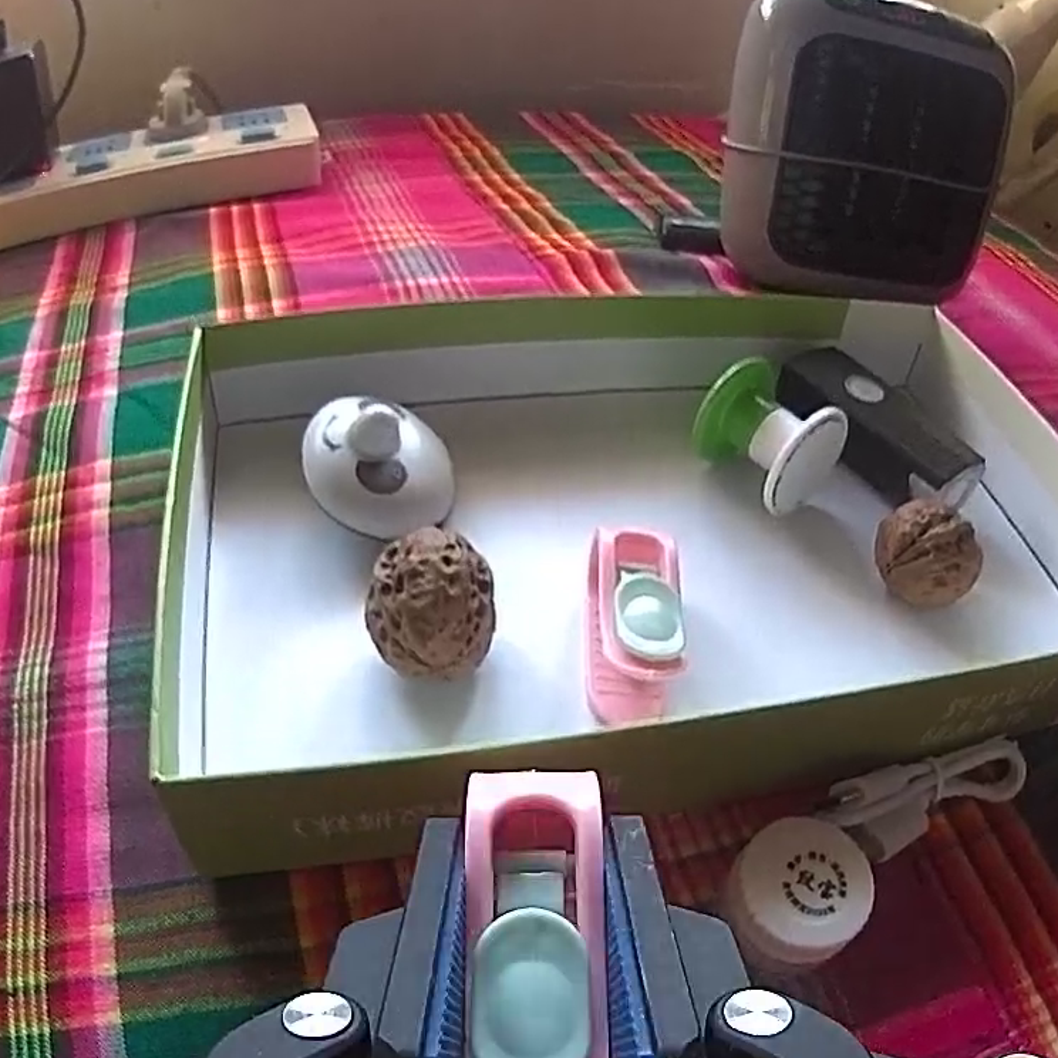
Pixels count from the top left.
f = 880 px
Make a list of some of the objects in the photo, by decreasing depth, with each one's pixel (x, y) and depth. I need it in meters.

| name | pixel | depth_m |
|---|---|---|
| brown walnut | [927, 555] | 0.201 |
| brown walnut | [430, 609] | 0.169 |
| white cable | [886, 811] | 0.166 |
| white round container | [801, 889] | 0.144 |

